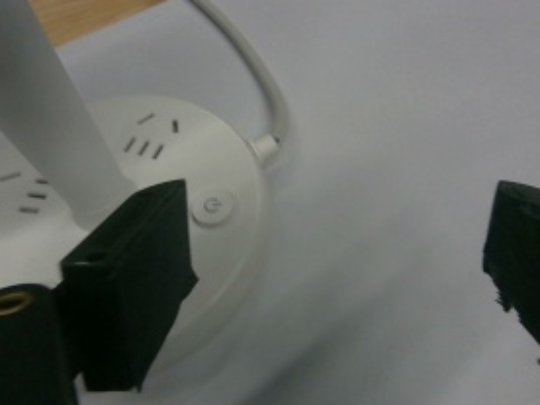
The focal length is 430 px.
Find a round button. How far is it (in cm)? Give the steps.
Pixel: (212, 208)
Edges: (213, 190), (213, 224)
Size in pixels = 224 - 190 = 34 px
True size: about 1.3 cm
Distance = focal length * true size / size in pixels = 430 * 1.3 / 34 = 16.4 cm
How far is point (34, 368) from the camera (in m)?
0.053
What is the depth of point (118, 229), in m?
0.077
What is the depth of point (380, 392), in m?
0.151
